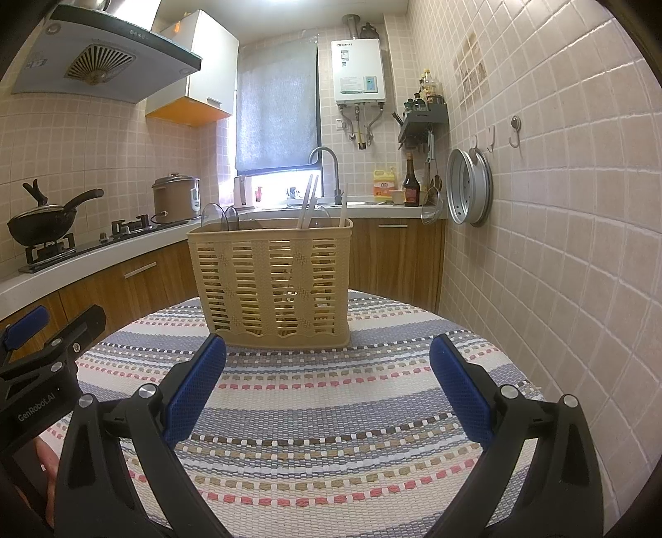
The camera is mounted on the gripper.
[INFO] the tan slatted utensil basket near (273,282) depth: 27 cm.
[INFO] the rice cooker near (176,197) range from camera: 107 cm.
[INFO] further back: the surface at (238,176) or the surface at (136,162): The surface at (238,176).
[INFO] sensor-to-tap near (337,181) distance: 156 cm.
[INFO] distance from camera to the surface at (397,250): 122 cm.
